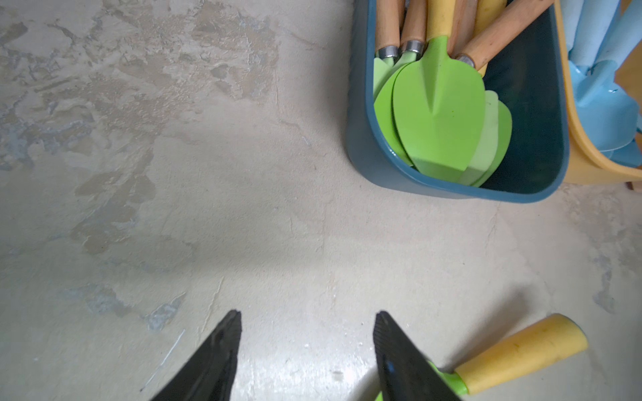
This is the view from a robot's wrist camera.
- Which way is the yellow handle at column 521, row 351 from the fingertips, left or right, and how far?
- Right by 166 mm
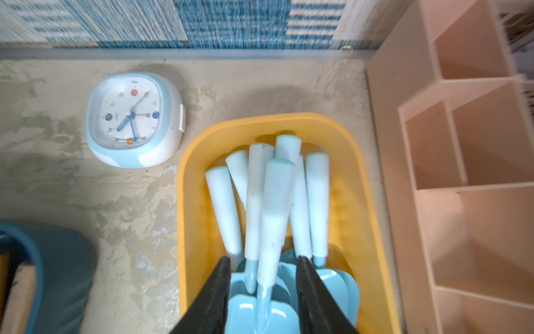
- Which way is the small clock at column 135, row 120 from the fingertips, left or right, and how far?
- Left by 146 mm
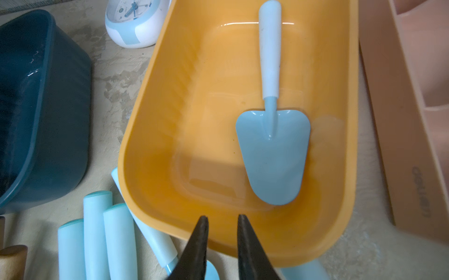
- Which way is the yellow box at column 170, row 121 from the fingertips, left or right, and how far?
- Left by 58 mm
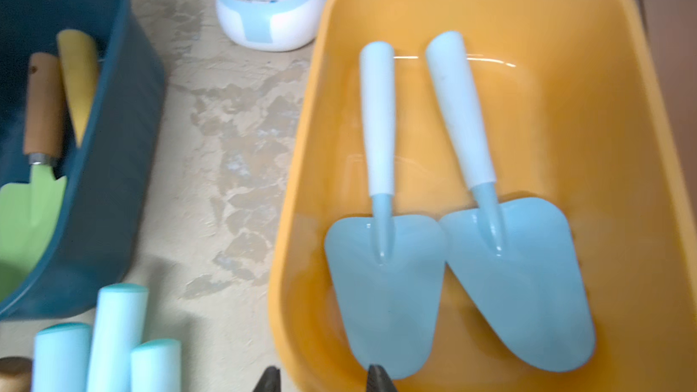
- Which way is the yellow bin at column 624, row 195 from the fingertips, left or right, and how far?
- Right by 144 mm
